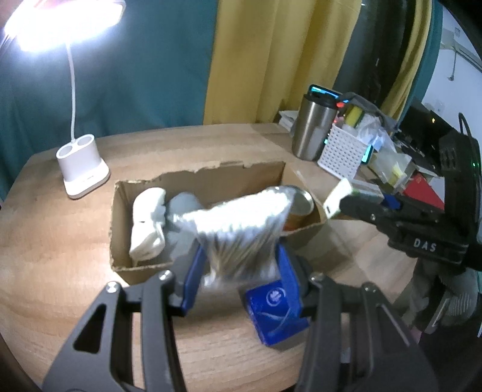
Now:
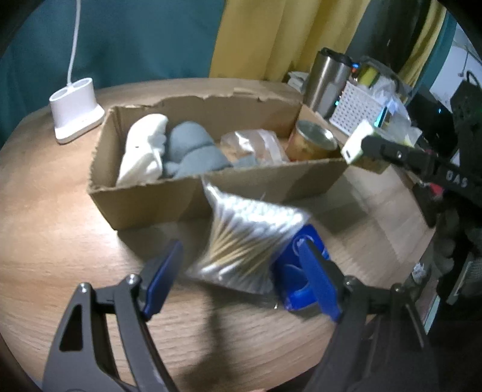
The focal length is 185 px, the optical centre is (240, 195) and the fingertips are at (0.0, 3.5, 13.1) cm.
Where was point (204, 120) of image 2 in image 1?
[196, 189]
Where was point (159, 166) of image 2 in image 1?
[162, 240]
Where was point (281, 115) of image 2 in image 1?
[266, 174]
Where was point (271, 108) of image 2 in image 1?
[256, 171]
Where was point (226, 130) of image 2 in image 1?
[217, 194]
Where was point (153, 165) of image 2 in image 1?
[157, 242]
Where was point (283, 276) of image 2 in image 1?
[261, 320]
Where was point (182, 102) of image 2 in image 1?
[176, 176]
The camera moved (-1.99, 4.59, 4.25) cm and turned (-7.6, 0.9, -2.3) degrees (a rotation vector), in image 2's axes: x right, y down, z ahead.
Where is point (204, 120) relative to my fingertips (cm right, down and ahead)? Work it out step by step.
In image 1: (196, 189)
Lens distortion: too large to triangulate
Depth ≈ 20.8 cm
Right of the camera ≈ -4.4 cm
Down from the camera ≈ -9.1 cm
From the fingertips = (right, down, depth) - fingertips = (-4.4, -9.1, 20.8) - (0.0, 3.5, 13.1) = (-4.4, -12.6, 7.7) cm
Between the fingers? no
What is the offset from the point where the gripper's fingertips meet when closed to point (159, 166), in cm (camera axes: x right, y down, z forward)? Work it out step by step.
In image 1: (162, 240)
Lens distortion: too large to triangulate
Depth ≈ 14.6 cm
Right of the camera ≈ -6.9 cm
Down from the camera ≈ -2.5 cm
From the fingertips = (right, down, depth) - fingertips = (-6.9, -2.5, 14.6) - (0.0, 3.5, 13.1) = (-6.9, -6.0, 1.5) cm
Between the fingers? no
